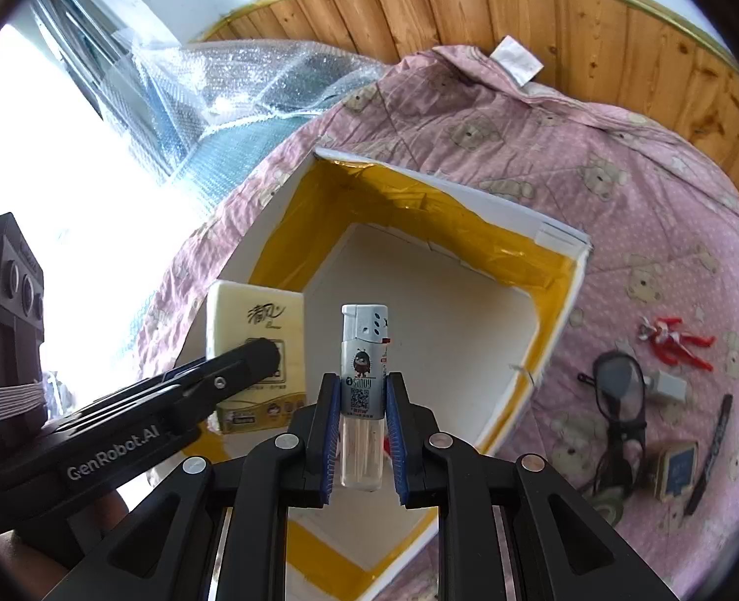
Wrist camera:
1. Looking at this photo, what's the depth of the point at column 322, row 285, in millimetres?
Roughly 317 millimetres
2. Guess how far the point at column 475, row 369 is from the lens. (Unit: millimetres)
Roughly 250 millimetres
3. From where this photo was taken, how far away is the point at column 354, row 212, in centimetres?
Roughly 31 centimetres
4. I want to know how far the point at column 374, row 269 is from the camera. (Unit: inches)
Roughly 12 inches
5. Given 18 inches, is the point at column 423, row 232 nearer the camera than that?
Yes
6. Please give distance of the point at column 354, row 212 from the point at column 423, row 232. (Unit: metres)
Roughly 0.08 metres
